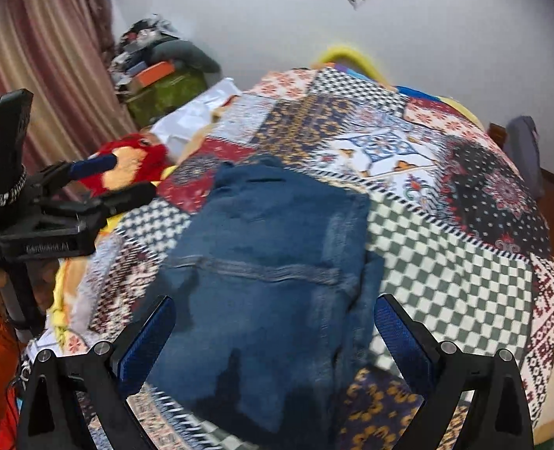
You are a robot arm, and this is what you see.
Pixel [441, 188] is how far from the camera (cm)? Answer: 28.2 cm.
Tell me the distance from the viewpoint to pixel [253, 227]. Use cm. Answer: 23.9 cm.
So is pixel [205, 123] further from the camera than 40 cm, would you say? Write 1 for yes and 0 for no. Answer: 1
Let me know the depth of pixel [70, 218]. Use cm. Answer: 10.6 cm.
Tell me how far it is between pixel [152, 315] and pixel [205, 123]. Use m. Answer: 0.829 m.
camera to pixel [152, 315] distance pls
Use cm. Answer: 8.6 cm.
